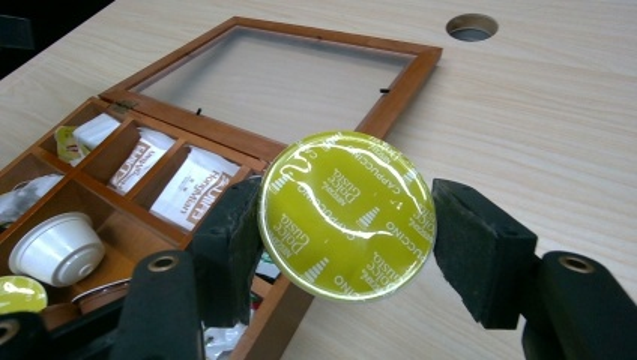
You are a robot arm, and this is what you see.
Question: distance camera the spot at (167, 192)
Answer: around 22.4 cm

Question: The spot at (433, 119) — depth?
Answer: around 27.4 cm

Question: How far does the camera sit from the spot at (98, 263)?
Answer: around 23.8 cm

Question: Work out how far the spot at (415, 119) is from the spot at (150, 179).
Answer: around 21.1 cm

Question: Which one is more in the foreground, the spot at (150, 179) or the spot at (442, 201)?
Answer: the spot at (442, 201)

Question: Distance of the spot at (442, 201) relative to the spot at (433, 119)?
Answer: around 20.5 cm

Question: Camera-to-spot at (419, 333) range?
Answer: around 18.8 cm

